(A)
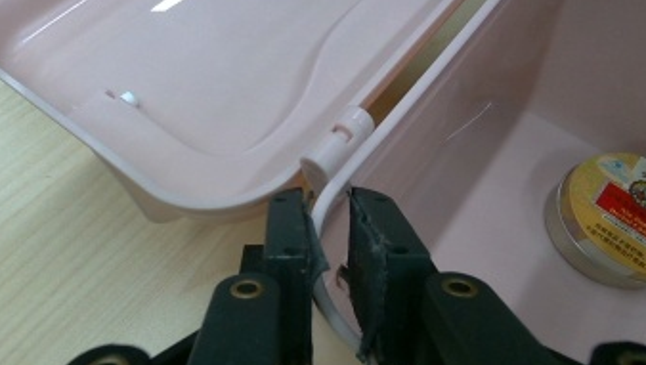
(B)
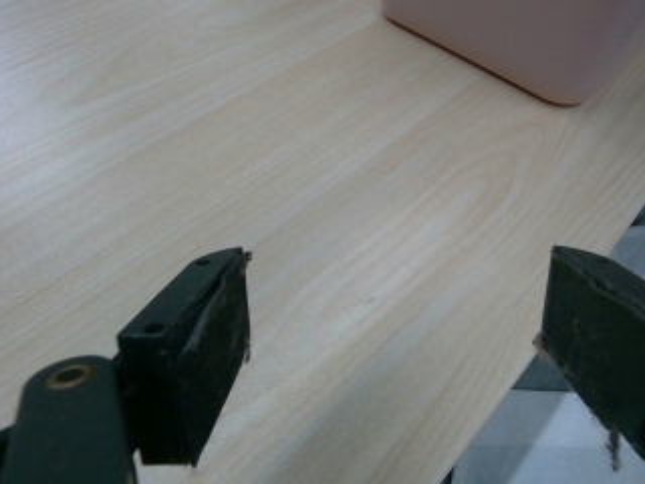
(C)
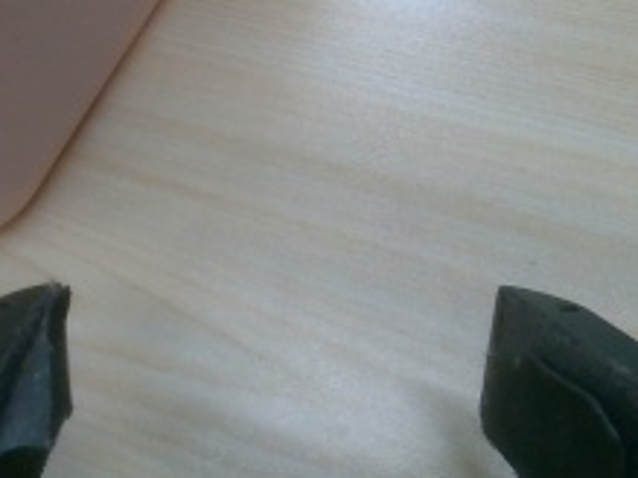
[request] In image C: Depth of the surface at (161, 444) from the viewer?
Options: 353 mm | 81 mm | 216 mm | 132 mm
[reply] 132 mm
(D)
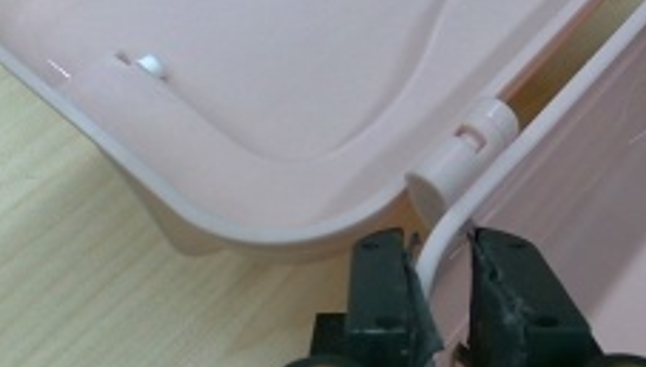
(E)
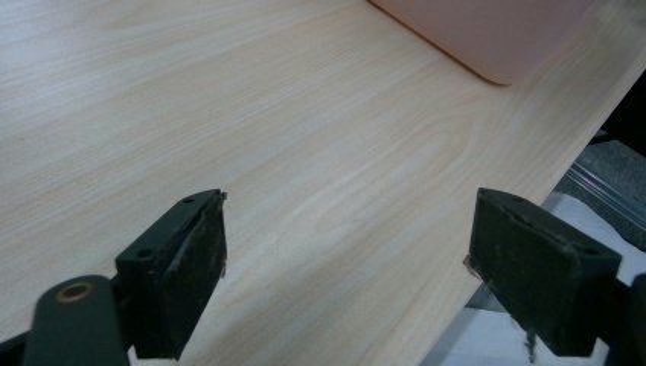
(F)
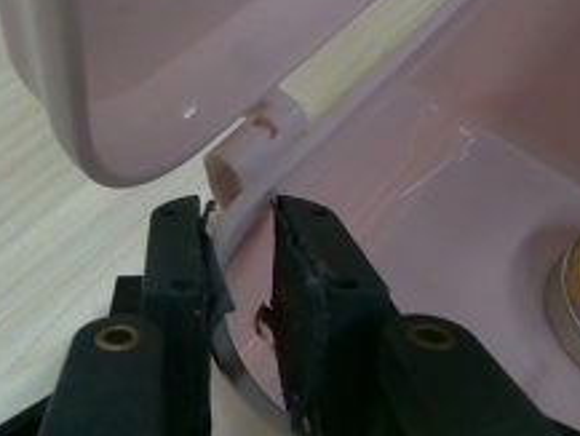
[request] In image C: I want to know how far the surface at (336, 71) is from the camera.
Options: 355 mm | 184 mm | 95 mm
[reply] 184 mm
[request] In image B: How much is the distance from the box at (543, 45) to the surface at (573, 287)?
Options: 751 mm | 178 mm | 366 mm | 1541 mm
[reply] 178 mm
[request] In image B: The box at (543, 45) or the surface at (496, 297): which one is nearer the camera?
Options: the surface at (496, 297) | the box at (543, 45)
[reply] the surface at (496, 297)
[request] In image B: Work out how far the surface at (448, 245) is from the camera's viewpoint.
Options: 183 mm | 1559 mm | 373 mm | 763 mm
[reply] 183 mm
